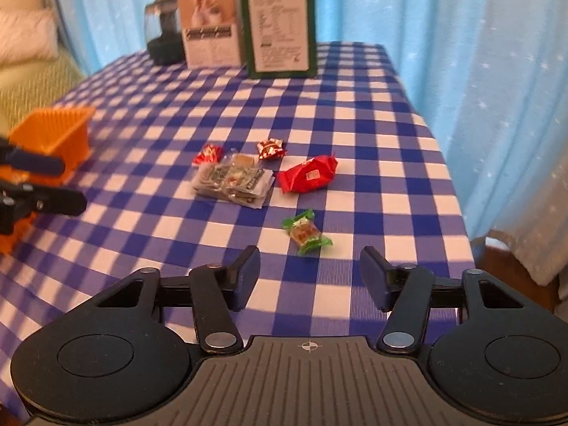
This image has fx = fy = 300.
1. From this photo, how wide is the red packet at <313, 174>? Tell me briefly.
The estimated width of the red packet at <313, 174> is 0.029 metres.
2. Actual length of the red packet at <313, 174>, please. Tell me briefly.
Taking its longest dimension, the red packet at <313, 174> measures about 0.061 metres.
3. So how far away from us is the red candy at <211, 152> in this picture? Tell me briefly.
The camera sees the red candy at <211, 152> at a depth of 0.345 metres.
